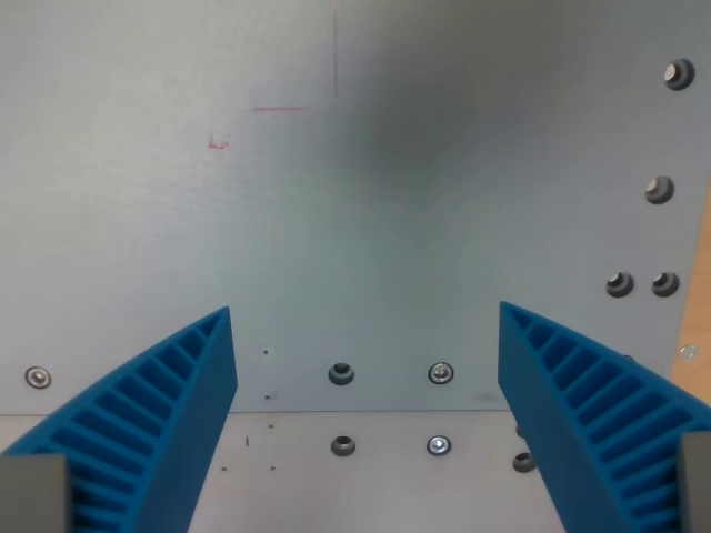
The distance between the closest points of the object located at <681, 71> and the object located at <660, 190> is 5.3 cm.
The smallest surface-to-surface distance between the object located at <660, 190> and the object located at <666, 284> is 4.9 cm.
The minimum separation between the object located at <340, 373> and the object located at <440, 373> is 5.3 cm.
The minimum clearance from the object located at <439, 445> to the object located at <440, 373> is 4.5 cm.
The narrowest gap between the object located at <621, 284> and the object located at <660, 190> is 4.8 cm.
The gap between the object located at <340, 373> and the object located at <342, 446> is 4.4 cm.
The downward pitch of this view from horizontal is 69°.
